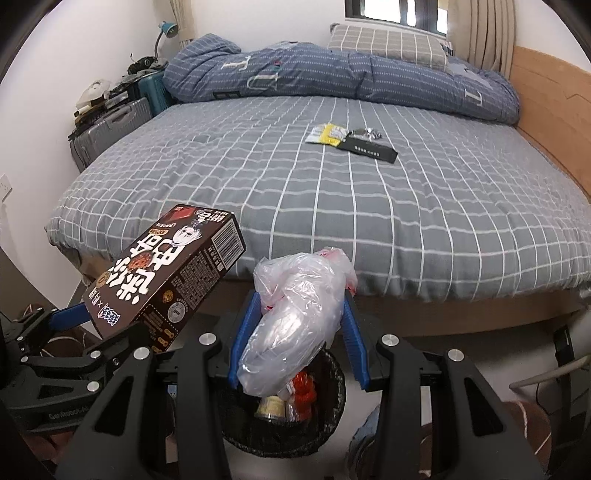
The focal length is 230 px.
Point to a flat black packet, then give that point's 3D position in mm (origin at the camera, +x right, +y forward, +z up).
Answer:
(369, 150), at (135, 409, 177)

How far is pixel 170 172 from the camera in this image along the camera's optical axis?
391 mm

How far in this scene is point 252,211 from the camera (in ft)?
0.969

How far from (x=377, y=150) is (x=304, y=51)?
28.46 inches

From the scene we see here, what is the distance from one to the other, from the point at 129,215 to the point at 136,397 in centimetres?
39.7

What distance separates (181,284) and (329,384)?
15.43 inches

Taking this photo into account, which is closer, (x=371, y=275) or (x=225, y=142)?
(x=371, y=275)

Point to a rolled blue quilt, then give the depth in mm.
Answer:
(332, 74), 738 mm

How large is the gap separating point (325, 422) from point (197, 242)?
0.388 m

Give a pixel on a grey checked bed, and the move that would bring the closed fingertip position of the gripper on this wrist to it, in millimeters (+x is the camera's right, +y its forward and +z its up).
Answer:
(406, 222), offset (136, 144, 61)

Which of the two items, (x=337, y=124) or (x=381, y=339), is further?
(x=337, y=124)

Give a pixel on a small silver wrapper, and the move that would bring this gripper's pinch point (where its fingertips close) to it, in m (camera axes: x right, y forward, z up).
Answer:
(366, 133), offset (0.146, 0.329, 0.278)

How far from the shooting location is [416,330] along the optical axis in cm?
39.6

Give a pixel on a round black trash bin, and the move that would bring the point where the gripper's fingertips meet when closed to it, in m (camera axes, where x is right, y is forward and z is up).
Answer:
(325, 428), offset (0.043, 0.175, -0.300)

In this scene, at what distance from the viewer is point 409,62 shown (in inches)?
28.09

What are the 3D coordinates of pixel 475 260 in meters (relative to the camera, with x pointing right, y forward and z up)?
(0.239, 0.243, -0.026)

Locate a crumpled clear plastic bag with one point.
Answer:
(296, 318)

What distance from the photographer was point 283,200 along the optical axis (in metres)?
0.304

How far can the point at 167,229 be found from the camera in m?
0.187

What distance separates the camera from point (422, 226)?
271 millimetres

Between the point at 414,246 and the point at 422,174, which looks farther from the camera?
the point at 422,174

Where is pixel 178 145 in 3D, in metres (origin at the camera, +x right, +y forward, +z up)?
(-0.319, 0.497, 0.249)

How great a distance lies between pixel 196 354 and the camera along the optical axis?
6.4cm
